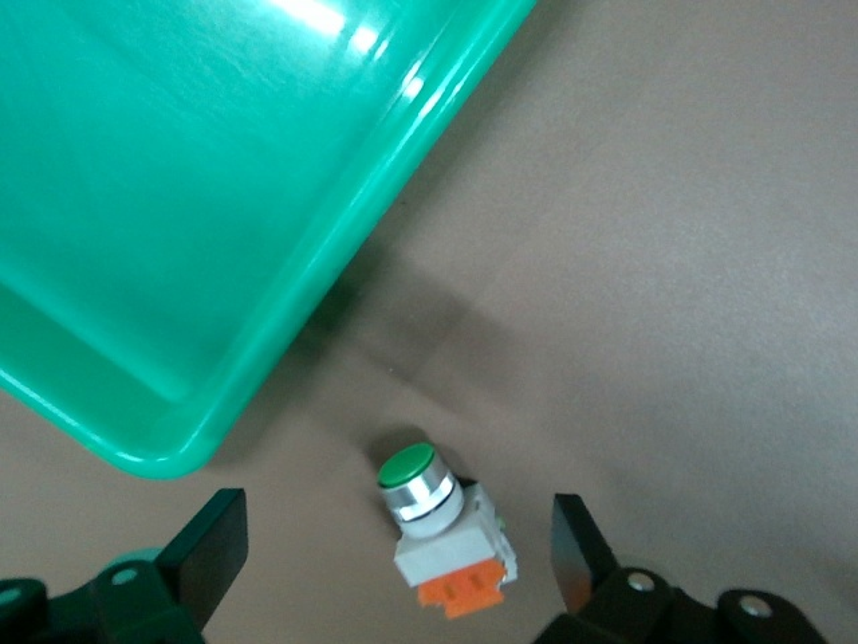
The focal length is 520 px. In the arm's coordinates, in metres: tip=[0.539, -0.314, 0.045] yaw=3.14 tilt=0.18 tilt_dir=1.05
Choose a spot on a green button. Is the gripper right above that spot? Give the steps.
Green button: at (406, 463)
Where the gripper would land: (411, 479)
Error right in the picture ≈ -0.003 m
Error up in the picture ≈ 0.002 m
Picture right, in the arm's axes = (cos(yaw), sin(yaw)) = (cos(3.14), sin(3.14)) = (-1.000, 0.002)
Picture up, in the arm's axes = (-sin(yaw), cos(yaw)) = (-0.002, -1.000)
Move = error right × picture right + error up × picture up = -0.003 × (-1.000, 0.002) + 0.002 × (-0.002, -1.000) = (0.003, -0.002) m
Goal = tip + move = (0.539, -0.314) + (0.003, -0.002) = (0.542, -0.316) m
Distance to move = √(0.003² + (-0.002)²) = 0.004 m
Lined up (within 0.02 m)? 0.004 < 0.02, so yes
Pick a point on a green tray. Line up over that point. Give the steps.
Green tray: at (204, 153)
Where the gripper would land: (411, 479)
Error right in the picture ≈ -0.074 m
Error up in the picture ≈ 0.117 m
Picture right, in the arm's axes = (cos(yaw), sin(yaw)) = (cos(3.14), sin(3.14)) = (-1.000, 0.002)
Picture up, in the arm's axes = (-sin(yaw), cos(yaw)) = (-0.002, -1.000)
Move = error right × picture right + error up × picture up = -0.074 × (-1.000, 0.002) + 0.117 × (-0.002, -1.000) = (0.074, -0.117) m
Goal = tip + move = (0.539, -0.314) + (0.074, -0.117) = (0.613, -0.431) m
Distance to move = √(0.074² + (-0.117)²) = 0.138 m
Already lined up (within 0.02 m)? 0.138 ≥ 0.02, so no
